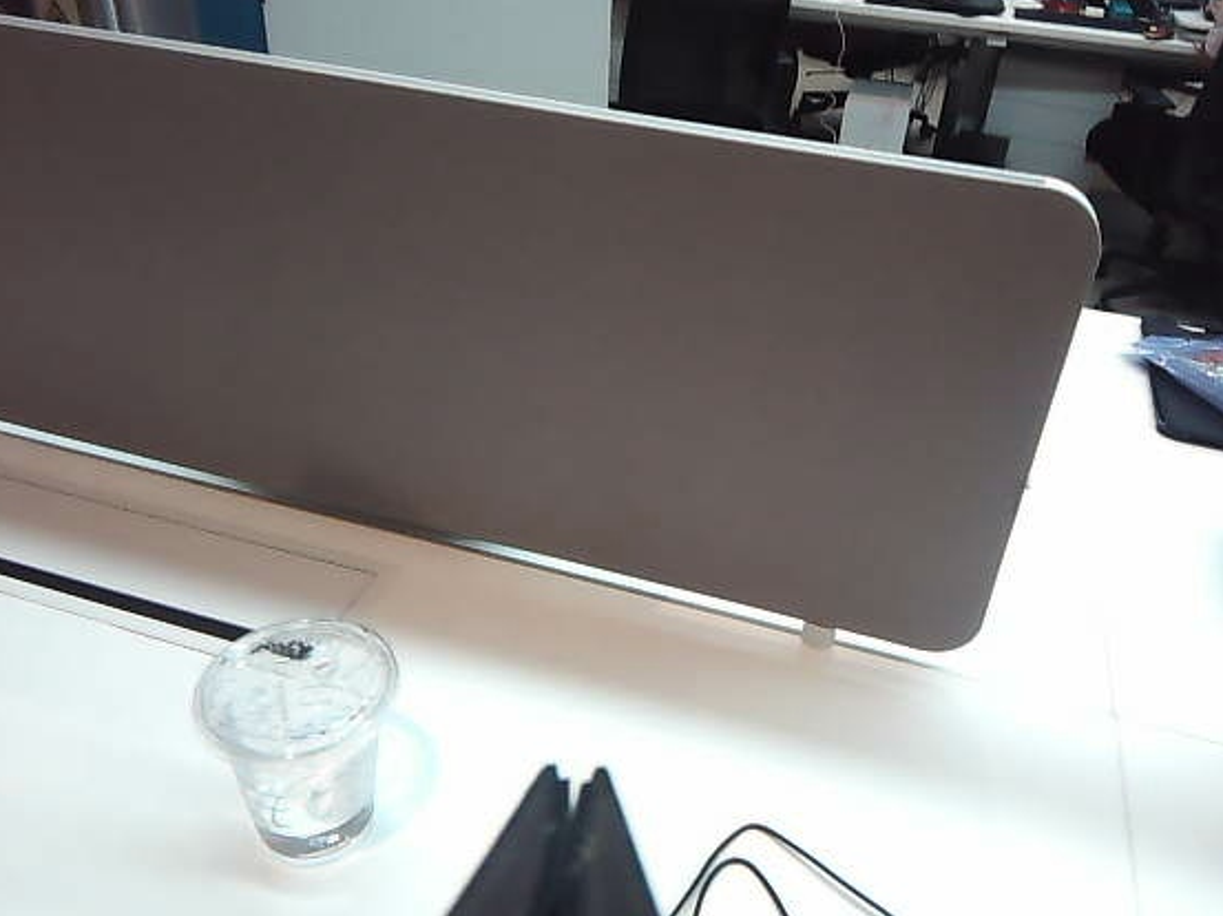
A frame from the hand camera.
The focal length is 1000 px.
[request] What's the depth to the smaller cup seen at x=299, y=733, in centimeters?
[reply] 48.4cm.
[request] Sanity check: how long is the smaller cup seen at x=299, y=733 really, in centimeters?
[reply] 12.3cm.
